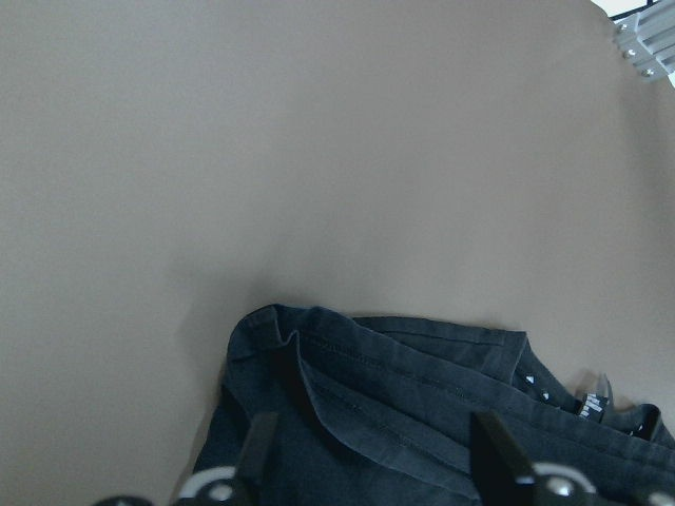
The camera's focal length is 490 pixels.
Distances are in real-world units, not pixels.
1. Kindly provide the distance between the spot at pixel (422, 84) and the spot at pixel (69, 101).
~22.9 cm.
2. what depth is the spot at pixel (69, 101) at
~24.4 cm.
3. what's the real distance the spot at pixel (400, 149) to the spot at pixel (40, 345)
~24.3 cm.
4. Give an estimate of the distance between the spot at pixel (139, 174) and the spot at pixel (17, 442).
~13.8 cm.
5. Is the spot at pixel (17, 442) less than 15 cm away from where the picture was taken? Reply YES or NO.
NO.
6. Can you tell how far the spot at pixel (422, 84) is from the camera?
~35.5 cm.
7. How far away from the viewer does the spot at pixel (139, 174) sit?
~25.7 cm.
